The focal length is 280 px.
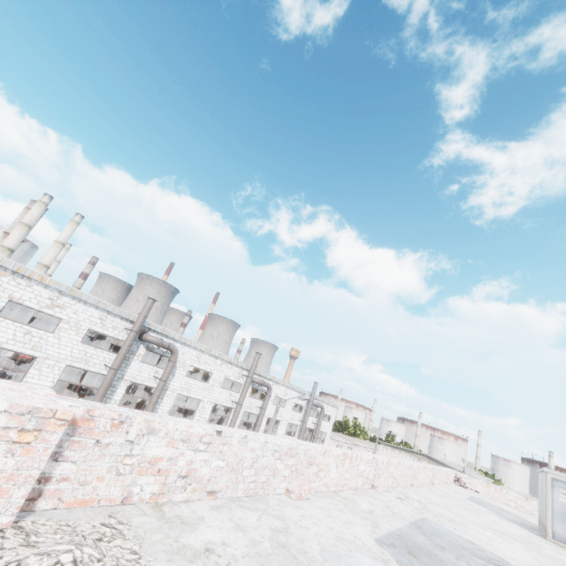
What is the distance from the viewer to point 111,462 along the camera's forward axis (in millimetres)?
2711

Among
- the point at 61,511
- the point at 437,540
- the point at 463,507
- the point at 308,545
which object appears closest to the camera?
the point at 61,511

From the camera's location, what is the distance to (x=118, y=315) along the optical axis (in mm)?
20766

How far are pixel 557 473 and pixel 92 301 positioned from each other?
25.5 m

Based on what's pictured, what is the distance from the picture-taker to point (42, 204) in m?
64.3

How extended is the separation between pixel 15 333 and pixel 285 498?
19639mm

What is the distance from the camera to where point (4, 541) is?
6.20ft

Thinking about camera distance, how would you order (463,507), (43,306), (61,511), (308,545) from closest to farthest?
1. (61,511)
2. (308,545)
3. (463,507)
4. (43,306)

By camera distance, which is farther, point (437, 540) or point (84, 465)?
point (437, 540)

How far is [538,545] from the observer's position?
864 centimetres

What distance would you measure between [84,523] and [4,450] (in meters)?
0.95

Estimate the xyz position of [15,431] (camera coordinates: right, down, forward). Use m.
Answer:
(-1.92, 1.06, 2.03)

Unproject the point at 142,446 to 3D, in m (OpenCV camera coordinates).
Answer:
(-1.45, 1.69, 2.94)

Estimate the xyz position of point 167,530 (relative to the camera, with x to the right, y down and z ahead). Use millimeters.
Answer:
(-1090, 2335, 2674)

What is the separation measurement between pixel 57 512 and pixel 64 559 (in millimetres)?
876

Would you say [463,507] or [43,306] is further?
[43,306]

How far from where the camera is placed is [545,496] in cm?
1079

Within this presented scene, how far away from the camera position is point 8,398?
206 cm

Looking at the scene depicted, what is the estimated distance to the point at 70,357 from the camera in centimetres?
1859

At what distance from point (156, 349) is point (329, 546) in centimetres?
2246

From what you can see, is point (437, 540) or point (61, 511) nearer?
point (61, 511)

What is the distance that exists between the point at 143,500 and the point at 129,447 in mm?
646

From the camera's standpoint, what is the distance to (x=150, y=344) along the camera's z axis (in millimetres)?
22703
